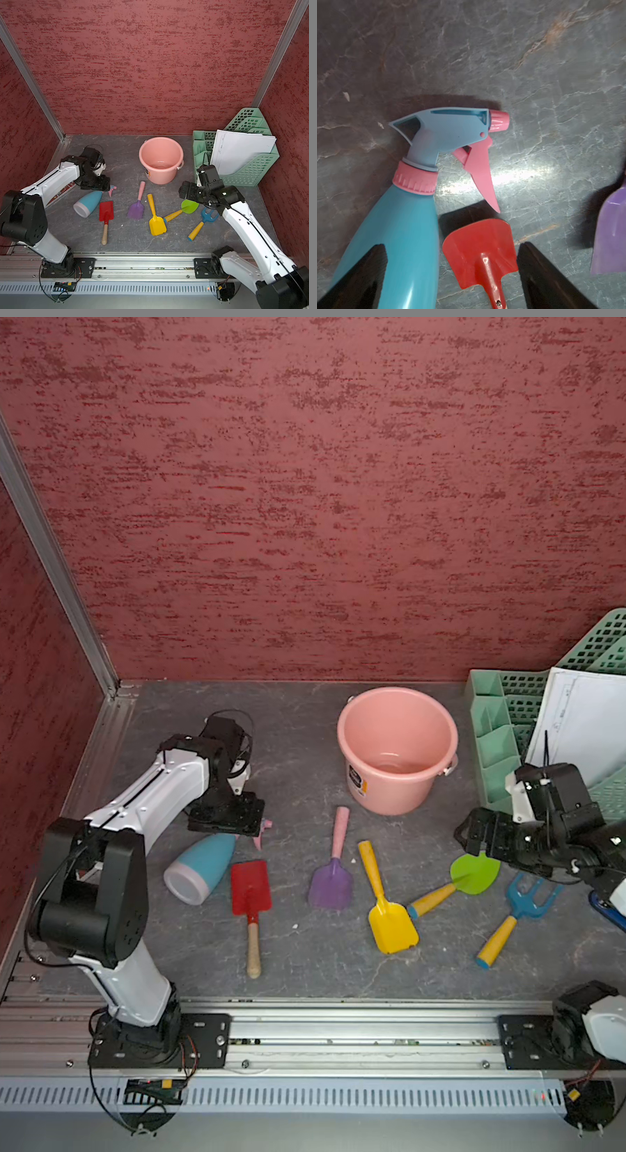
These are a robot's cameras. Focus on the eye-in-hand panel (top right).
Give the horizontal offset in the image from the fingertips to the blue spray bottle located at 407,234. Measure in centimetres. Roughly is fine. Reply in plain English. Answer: To be in line with the blue spray bottle located at 407,234, the fingertips should slide 3 cm left.
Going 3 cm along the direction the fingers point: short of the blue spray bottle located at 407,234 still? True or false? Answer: false
